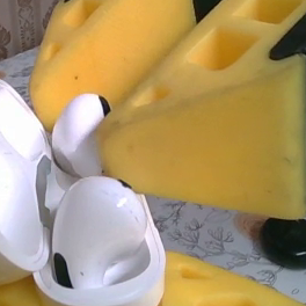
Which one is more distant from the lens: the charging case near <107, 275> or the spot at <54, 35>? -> the spot at <54, 35>
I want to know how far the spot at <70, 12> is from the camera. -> about 4.8in
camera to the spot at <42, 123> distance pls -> about 4.3in
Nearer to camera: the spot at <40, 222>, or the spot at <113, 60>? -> the spot at <40, 222>
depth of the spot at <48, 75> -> about 4.3in
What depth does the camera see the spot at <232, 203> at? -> about 3.5in
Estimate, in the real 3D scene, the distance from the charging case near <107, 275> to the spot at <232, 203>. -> about 1.2in
